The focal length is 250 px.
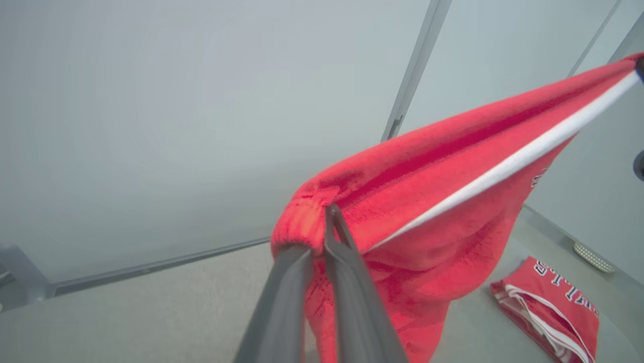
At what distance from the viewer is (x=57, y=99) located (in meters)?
0.29

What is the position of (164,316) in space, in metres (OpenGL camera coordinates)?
(-0.225, -0.181, -0.348)

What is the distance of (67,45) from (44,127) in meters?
0.11

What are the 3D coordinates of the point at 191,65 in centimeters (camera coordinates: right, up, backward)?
(-18.0, 17.5, -33.8)

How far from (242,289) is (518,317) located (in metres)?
0.50

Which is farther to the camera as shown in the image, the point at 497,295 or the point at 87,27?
the point at 497,295

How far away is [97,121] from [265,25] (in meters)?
0.27

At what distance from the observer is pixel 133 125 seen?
0.35 meters

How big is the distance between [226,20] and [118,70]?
0.501 feet

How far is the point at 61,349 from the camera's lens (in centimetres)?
28.7

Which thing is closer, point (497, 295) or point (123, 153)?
point (123, 153)

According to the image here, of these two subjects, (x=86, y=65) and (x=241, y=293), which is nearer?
(x=86, y=65)

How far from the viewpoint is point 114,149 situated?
354mm

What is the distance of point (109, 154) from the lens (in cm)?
35.4

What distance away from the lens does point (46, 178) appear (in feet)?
1.09

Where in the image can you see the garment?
(443, 201)

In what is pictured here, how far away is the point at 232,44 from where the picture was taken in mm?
343

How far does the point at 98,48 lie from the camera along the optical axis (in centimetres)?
28.2
